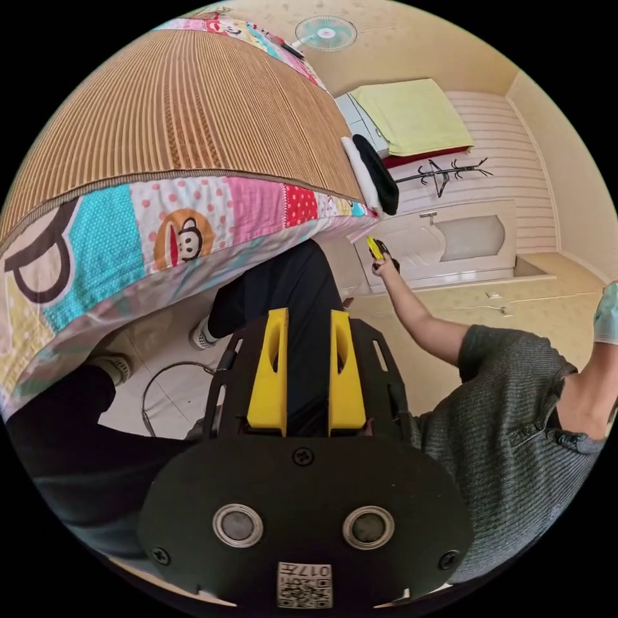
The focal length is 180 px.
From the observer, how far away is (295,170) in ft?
1.034

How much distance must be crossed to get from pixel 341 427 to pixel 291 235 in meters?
0.371

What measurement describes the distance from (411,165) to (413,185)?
26.0 centimetres

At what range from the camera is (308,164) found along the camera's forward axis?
0.363 meters

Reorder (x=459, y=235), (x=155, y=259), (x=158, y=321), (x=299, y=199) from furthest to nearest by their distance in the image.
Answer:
(x=459, y=235)
(x=158, y=321)
(x=299, y=199)
(x=155, y=259)

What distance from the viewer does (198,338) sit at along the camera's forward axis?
65.0cm

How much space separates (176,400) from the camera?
24.87 inches

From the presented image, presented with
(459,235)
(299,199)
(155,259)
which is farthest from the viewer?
(459,235)

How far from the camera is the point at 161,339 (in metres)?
0.603

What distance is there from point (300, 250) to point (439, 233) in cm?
216.6

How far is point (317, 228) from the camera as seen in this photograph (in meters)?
0.421

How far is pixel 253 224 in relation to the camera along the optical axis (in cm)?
25.8

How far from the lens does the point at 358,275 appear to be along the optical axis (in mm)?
2375

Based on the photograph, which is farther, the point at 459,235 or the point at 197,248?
the point at 459,235

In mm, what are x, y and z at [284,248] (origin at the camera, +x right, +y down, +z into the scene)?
(-62, -151, 396)

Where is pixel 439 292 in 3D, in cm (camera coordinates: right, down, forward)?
(108.3, -18.8, 131.6)

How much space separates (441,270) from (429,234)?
0.495 metres

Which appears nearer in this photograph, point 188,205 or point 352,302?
point 188,205

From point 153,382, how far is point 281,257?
2.445 feet

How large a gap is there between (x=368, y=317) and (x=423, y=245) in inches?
51.50

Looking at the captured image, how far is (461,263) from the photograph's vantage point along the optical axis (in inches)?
68.79

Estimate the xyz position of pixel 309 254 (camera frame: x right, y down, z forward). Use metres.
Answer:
(-0.004, -0.140, 0.412)

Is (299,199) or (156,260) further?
(299,199)
